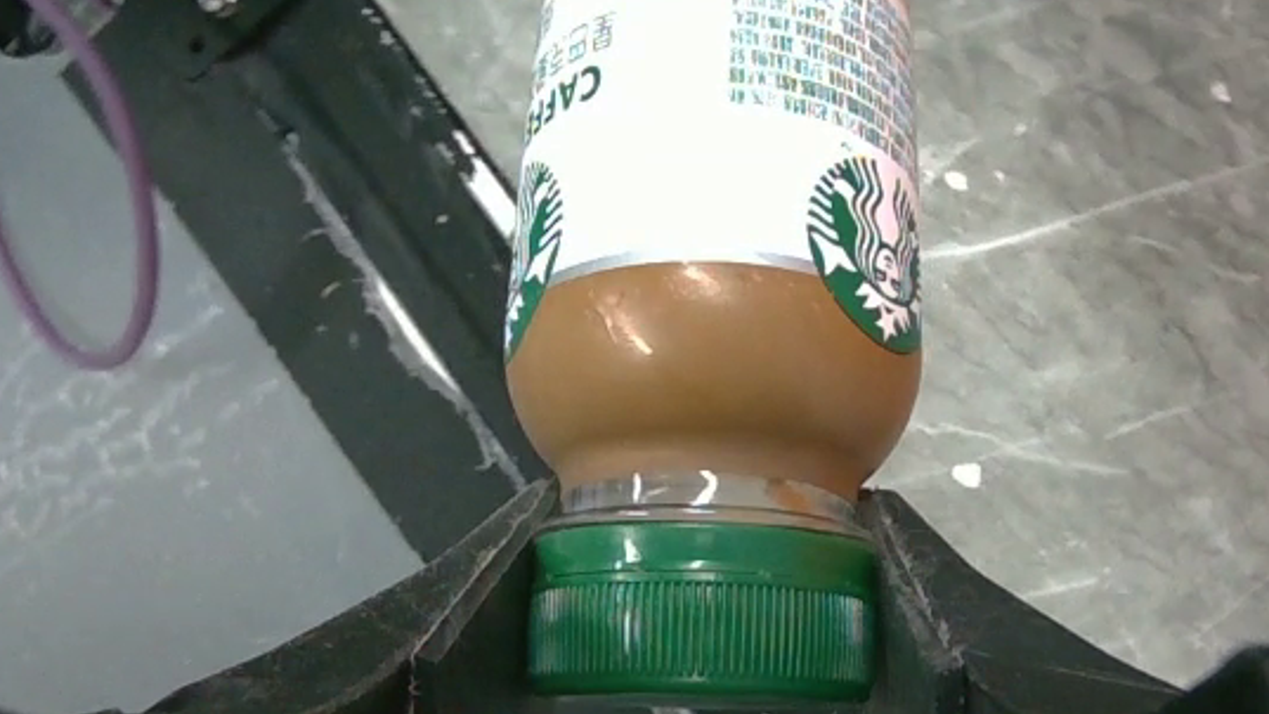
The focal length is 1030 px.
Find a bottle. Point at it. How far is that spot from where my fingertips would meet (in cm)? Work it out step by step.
Where the fingertips would meet: at (718, 505), depth ≈ 14.9 cm
Bottle: at (714, 249), depth ≈ 10.8 cm
Forward = object depth − fingertip depth = 10.8 − 14.9 = -4.1 cm
Right of the fingertips ≈ 0.1 cm
Down from the fingertips ≈ -3.2 cm
Total distance = √(forward² + right² + down²) = √((-4.1)² + 0.1² + (-3.2)²) = 5.2 cm
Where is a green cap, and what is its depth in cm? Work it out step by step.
Pixel: (686, 611)
Opposite edges: (700, 700), (708, 523)
Apparent span = √((708 − 700)² + (700 − 523)²) = 177 px
Actual span ≈ 1.8 cm
Distance = focal length × actual span / apparent span = 1030 × 1.8 / 177 = 10.5 cm
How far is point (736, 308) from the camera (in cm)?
10.7
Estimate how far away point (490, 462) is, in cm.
40.0
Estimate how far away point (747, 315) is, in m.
0.107
